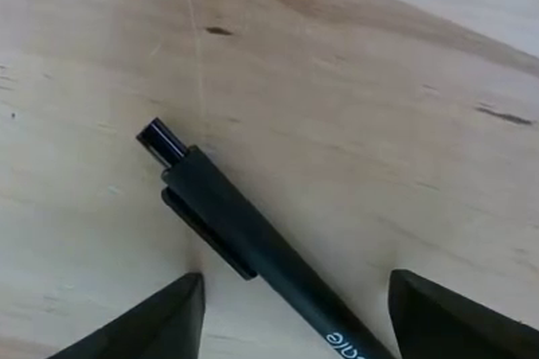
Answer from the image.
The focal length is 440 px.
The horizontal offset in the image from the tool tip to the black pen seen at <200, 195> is 0.02 m to the left.
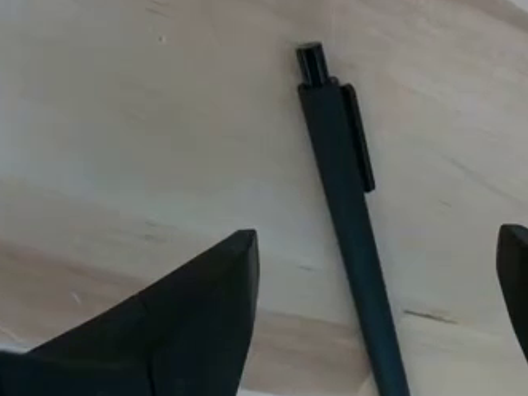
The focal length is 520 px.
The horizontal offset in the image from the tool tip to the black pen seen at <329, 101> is 0.01 m to the left.
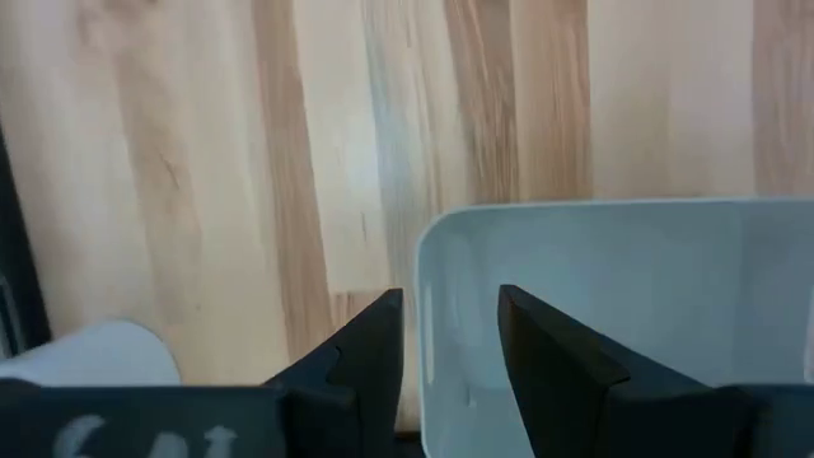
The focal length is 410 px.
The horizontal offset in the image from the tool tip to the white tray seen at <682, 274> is 0.16 m to the right.
